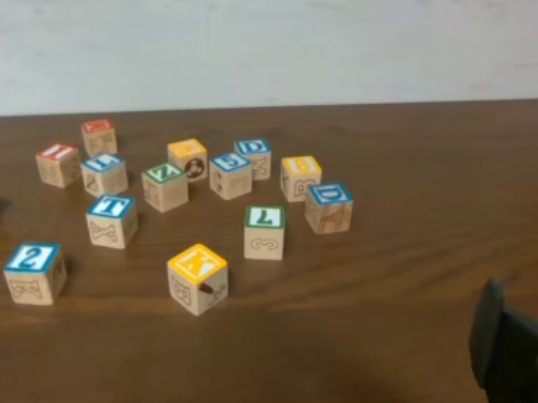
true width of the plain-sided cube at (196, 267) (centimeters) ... 4.6
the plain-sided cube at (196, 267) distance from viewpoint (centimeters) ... 31.4
